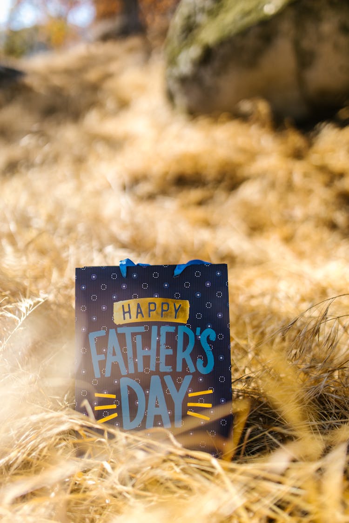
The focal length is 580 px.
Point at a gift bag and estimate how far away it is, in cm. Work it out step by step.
Location: (155, 349)
Edge pixels: (121, 263), (197, 448)
Apparent span = √((197 − 121)² + (448 − 263)²) = 200 px
Actual span ≈ 23.5 cm
Depth = focal length × actual span / apparent span = 580 × 23.5 / 200 = 68.2 cm
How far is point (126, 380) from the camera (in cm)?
67.9
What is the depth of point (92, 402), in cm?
67.4
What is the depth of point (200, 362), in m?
0.685
